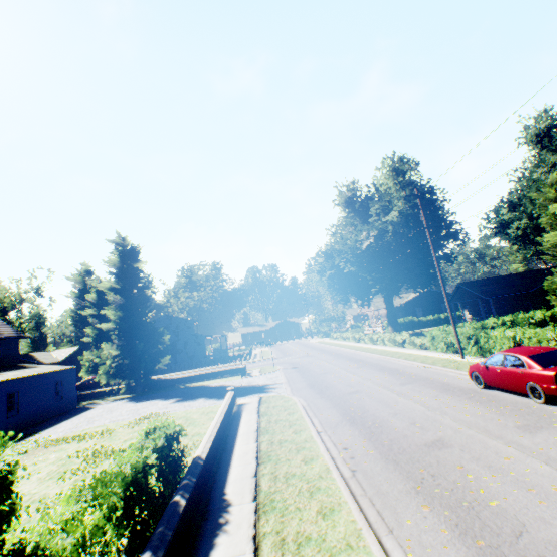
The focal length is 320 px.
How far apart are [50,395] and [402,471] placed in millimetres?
27272

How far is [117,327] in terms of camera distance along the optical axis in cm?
3053

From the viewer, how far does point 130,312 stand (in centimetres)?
3044

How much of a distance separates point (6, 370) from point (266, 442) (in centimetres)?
2460

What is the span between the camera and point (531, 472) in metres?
7.39

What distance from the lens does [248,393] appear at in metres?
21.6

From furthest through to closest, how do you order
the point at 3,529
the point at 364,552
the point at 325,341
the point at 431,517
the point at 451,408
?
the point at 325,341
the point at 451,408
the point at 431,517
the point at 364,552
the point at 3,529

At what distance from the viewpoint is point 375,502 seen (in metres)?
7.13

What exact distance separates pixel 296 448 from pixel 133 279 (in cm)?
2699

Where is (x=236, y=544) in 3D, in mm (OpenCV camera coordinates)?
(-787, 4930, 6196)

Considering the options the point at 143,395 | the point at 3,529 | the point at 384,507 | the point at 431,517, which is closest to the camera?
the point at 3,529

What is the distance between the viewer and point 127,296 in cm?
3143

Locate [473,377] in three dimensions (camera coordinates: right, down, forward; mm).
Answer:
(8530, 4322, 14779)

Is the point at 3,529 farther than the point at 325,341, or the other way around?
the point at 325,341

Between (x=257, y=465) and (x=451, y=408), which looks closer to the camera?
(x=257, y=465)

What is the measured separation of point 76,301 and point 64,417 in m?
55.5

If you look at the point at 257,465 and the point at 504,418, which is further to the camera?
the point at 504,418

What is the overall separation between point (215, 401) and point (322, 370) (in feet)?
31.5

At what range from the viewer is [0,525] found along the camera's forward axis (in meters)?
4.00

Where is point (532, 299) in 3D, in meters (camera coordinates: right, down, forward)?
(27.96, 2.19, 36.97)

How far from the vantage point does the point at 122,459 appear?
683 centimetres

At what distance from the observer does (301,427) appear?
12.5 metres

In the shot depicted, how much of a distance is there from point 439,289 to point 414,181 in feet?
136
